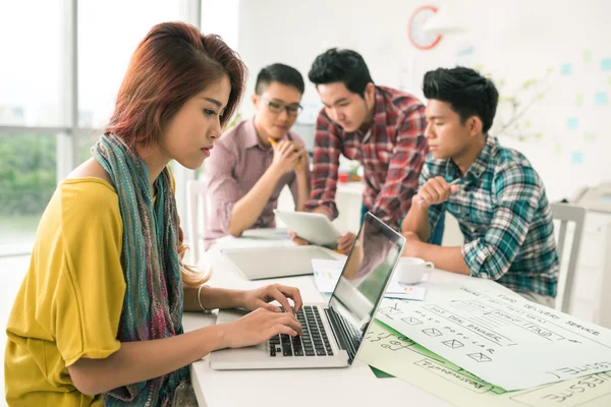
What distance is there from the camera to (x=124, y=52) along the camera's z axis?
4031 mm

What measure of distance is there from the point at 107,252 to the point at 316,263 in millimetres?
776

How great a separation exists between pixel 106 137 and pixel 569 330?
979 mm

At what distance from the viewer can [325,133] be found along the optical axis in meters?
2.34

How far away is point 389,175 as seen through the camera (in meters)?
2.10

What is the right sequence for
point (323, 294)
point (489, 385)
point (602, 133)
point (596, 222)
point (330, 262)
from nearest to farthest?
point (489, 385) < point (323, 294) < point (330, 262) < point (596, 222) < point (602, 133)

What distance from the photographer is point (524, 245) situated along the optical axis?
167 cm

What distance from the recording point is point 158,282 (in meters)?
0.93

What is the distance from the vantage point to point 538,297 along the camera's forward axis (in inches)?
64.1

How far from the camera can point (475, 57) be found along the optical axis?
365cm

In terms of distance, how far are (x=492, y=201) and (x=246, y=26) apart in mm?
3320

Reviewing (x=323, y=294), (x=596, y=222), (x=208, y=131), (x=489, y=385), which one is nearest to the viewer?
(x=489, y=385)

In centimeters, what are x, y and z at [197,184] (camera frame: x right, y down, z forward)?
(-49, -8, 230)

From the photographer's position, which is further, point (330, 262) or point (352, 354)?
point (330, 262)

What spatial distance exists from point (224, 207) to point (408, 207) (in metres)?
0.76

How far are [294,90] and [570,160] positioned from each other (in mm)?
2116

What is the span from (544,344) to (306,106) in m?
3.92

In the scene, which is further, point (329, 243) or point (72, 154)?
point (72, 154)

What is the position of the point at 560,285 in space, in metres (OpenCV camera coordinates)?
(1.45, 0.47, 2.90)

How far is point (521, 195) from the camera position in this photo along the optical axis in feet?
5.06

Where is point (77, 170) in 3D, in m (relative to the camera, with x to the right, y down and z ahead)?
(-0.37, -0.05, 0.84)

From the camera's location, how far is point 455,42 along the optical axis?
374 cm
